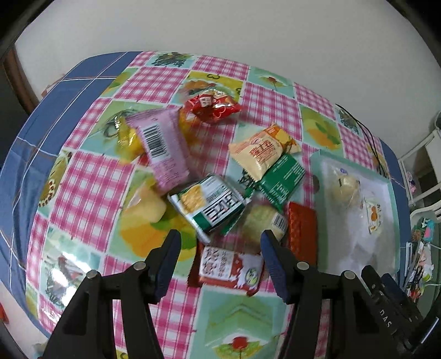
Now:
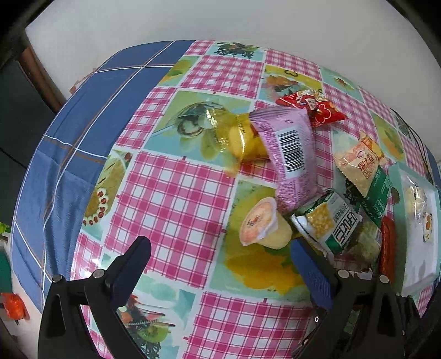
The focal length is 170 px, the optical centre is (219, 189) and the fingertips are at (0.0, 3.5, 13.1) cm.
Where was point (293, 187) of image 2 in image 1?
[159, 170]
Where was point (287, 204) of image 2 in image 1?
[161, 185]
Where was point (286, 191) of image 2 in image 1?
[156, 174]
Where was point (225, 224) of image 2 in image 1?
[122, 203]
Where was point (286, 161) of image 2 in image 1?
[150, 149]
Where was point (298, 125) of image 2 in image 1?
[161, 121]
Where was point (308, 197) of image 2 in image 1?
[180, 179]
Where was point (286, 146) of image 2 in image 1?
[149, 138]
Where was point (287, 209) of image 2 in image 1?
[162, 189]
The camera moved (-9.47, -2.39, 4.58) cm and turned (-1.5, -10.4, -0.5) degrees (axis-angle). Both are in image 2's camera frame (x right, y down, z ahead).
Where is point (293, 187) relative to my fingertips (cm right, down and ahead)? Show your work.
Match in image 1: (159, 170)
Lens distortion: too large to triangulate
Estimated depth: about 13.6 cm
Right of the camera: about 6.4 cm
Down from the camera: about -0.2 cm
From the fingertips = (right, down, depth) - fingertips = (6.4, -0.2, 13.6) - (0.0, 3.5, 13.1) = (6.4, -3.7, 0.5) cm
Is that point where the fingertips would close? no
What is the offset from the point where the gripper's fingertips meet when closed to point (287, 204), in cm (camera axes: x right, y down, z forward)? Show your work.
Match in image 1: (161, 185)
Lens distortion: too large to triangulate
Estimated depth: about 14.8 cm
Right of the camera: about 6.3 cm
Down from the camera: about 1.3 cm
From the fingertips = (right, down, depth) - fingertips = (6.3, 1.3, 14.8) - (0.0, 3.5, 13.1) = (6.3, -2.2, 1.7) cm
Is that point where the fingertips would close? no
